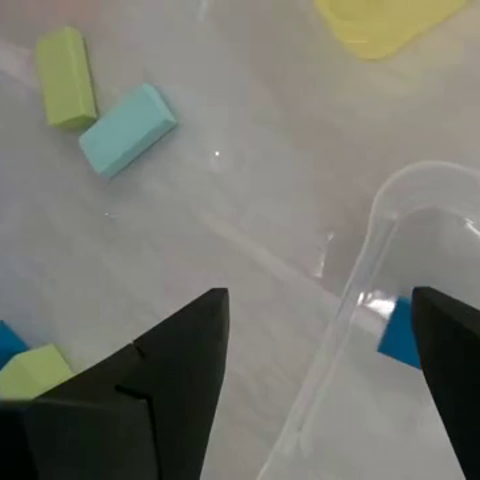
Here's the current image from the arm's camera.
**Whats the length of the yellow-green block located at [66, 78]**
6.3 cm

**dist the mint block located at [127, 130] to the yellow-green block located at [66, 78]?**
5.8 cm

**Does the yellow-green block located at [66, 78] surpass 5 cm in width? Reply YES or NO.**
NO

